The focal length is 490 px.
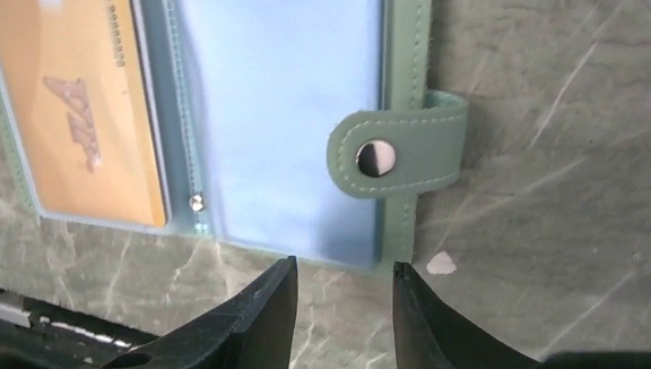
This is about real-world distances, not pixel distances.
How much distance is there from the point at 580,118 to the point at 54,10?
0.159 m

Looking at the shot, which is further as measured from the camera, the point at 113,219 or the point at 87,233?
the point at 87,233

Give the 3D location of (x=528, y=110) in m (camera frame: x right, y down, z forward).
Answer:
(0.057, -0.021, 0.134)

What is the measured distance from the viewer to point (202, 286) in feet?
0.667

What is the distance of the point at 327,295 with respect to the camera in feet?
0.603

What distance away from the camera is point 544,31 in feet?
0.409

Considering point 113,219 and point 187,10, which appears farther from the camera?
point 113,219

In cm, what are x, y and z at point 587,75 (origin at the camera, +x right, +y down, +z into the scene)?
(6.9, -2.9, 12.5)

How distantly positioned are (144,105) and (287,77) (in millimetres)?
52

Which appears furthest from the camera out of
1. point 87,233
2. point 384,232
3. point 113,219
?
point 87,233

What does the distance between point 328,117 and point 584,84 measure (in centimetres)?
7.0

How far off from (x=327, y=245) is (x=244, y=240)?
1.30 inches

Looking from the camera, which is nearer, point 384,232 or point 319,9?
point 319,9

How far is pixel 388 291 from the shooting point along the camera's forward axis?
0.571ft

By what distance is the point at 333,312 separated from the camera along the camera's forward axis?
18.6cm

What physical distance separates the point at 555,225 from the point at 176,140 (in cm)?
12.4

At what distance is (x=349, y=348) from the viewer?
191 millimetres

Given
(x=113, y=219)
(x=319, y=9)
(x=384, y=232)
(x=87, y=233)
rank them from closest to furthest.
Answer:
(x=319, y=9) → (x=384, y=232) → (x=113, y=219) → (x=87, y=233)

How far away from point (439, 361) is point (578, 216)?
0.305 ft

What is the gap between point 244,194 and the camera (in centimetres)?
16.2

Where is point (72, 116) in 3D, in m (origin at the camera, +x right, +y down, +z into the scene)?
(-0.084, -0.023, 0.171)

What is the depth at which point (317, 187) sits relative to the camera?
0.495 ft

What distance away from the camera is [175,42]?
15.2 cm
